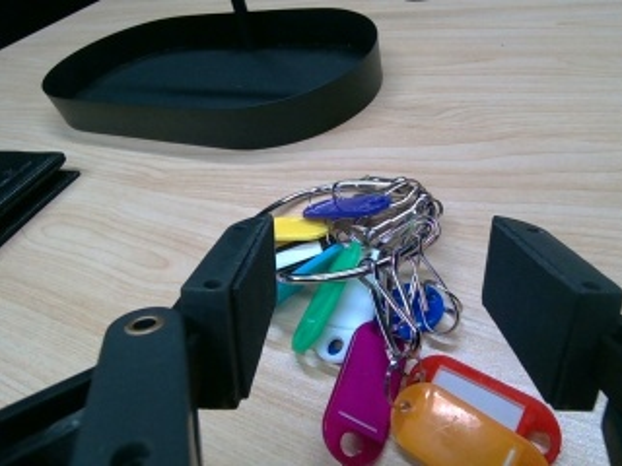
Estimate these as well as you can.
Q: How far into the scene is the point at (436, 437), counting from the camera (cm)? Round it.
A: Around 12cm.
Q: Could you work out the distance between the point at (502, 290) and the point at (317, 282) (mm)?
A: Looks like 76mm.
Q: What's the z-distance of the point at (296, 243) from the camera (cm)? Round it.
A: That's 20cm.
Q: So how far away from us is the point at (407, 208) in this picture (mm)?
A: Its depth is about 182mm.
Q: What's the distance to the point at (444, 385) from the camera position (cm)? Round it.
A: Close to 13cm.
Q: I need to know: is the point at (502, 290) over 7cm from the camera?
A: yes
